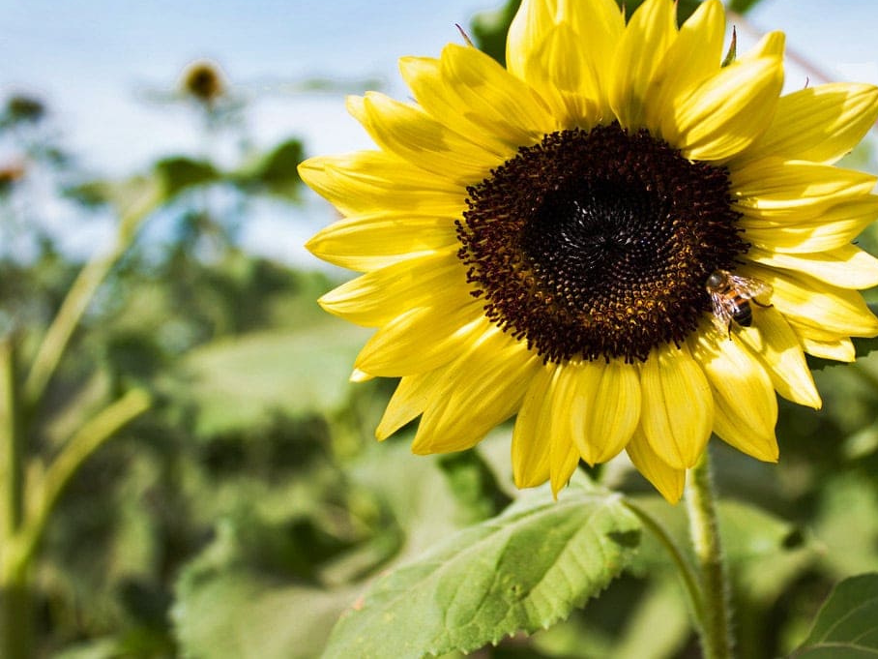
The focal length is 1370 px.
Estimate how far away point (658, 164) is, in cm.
28.8
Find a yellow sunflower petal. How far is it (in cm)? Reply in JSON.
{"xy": [380, 184], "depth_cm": 28.4}
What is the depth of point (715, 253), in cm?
28.6
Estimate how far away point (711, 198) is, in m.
0.283
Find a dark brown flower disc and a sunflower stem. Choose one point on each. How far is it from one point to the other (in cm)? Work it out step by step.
Dark brown flower disc: pixel (599, 242), depth ≈ 30.8 cm
Sunflower stem: pixel (83, 300), depth ≈ 52.5 cm
Offset across the image ≈ 18.6 cm
Depth offset = 52.5 - 30.8 = 21.7 cm
Total distance = √(offset across the image² + depth offset²) = √(18.6² + 21.7²) = 28.6 cm
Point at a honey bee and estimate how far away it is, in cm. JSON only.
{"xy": [734, 297], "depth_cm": 27.7}
